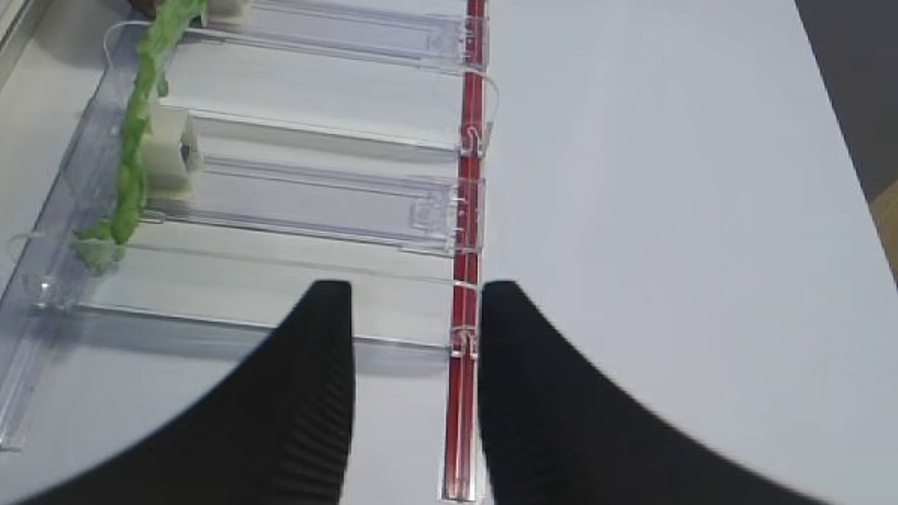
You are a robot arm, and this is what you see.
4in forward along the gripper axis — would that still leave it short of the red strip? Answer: yes
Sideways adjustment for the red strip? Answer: right 0.7in
